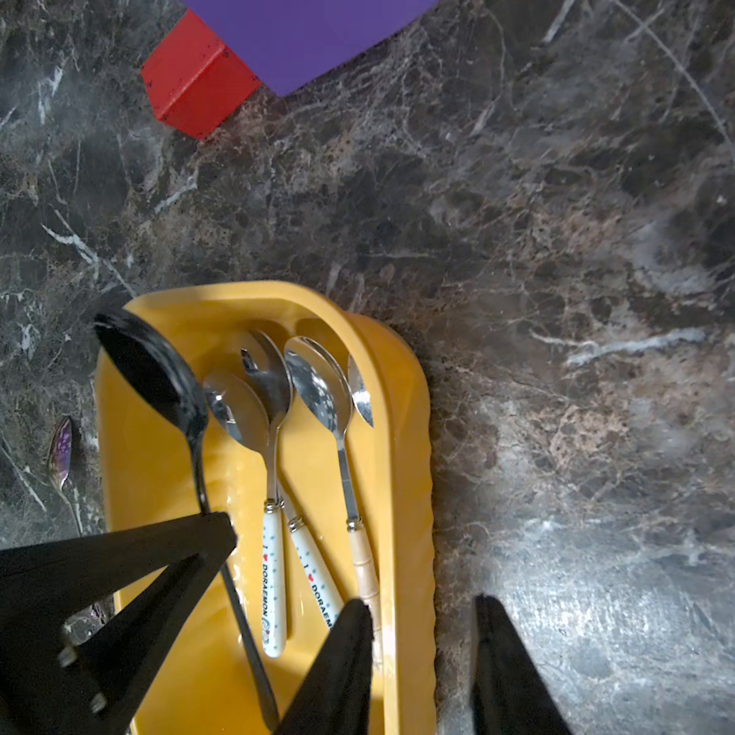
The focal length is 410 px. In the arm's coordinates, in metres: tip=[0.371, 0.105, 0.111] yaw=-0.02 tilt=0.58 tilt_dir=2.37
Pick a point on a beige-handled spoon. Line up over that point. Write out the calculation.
Beige-handled spoon: at (318, 376)
Spot straight below the gripper: (515, 482)
Error right in the picture ≈ -0.087 m
Error up in the picture ≈ 0.043 m
Picture right, in the arm's axes = (cos(yaw), sin(yaw)) = (cos(-0.02), sin(-0.02)) = (1.000, -0.020)
Picture up, in the arm's axes = (-sin(yaw), cos(yaw)) = (0.020, 1.000)
Move = error right * picture right + error up * picture up = -0.087 * (1.000, -0.020) + 0.043 * (0.020, 1.000) = (-0.086, 0.045) m
Target = tip + move = (0.371, 0.105) + (-0.086, 0.045) = (0.285, 0.150) m
Distance to move = sqrt((-0.086)^2 + 0.045^2) = 0.097 m
Already lined up (within 0.02 m)? 0.097 >= 0.02, so no
